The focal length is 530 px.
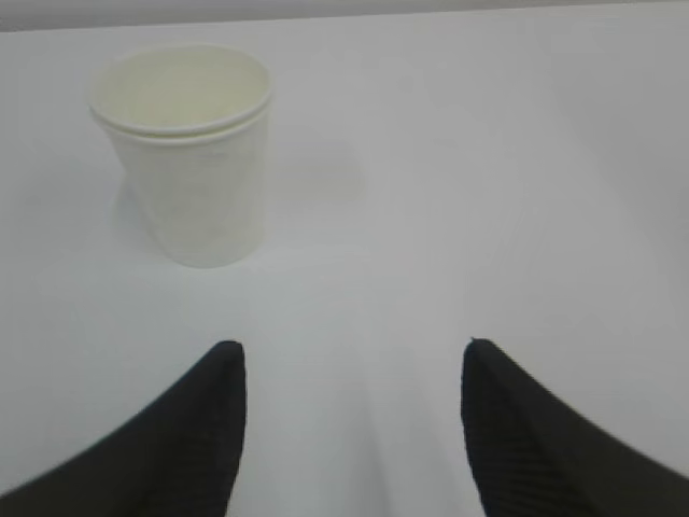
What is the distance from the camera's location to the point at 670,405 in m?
0.210

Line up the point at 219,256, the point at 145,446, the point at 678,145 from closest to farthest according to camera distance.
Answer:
the point at 145,446 < the point at 219,256 < the point at 678,145

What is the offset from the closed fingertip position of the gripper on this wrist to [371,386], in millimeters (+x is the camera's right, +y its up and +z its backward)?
(9, -27, -93)

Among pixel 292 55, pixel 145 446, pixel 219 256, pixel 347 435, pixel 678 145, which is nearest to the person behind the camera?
pixel 145 446

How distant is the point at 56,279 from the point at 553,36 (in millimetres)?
416

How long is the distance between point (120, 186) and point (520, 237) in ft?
0.722

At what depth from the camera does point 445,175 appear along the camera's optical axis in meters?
0.313

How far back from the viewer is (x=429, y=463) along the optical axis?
191 millimetres

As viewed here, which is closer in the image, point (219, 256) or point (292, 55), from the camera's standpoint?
point (219, 256)

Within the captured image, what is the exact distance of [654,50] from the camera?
1.425ft

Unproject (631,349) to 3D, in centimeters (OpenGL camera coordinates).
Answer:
(12.2, -4.6, -22.8)

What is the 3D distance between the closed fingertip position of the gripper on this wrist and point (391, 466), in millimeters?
86

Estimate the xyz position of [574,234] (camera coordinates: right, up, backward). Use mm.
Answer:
(120, 4, -278)

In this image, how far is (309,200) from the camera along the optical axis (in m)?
0.294

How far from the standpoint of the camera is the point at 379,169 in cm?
31.5

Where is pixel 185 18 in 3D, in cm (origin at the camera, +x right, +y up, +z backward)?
(-14.4, 20.2, -48.5)

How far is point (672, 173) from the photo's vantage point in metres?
0.317

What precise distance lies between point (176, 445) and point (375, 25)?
441mm

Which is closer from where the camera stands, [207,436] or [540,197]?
[207,436]

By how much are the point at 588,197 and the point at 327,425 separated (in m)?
0.198

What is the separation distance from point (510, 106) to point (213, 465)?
334 mm

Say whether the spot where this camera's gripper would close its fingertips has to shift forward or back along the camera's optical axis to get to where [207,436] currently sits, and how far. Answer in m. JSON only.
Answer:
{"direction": "back", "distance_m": 0.029}

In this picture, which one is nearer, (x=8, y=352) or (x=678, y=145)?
(x=8, y=352)

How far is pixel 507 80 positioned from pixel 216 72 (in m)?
0.236

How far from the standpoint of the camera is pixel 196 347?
22.5 cm

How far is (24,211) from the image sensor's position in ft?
0.925

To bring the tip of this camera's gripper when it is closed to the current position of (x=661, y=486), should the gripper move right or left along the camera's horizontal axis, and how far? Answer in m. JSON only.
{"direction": "right", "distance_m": 0.037}
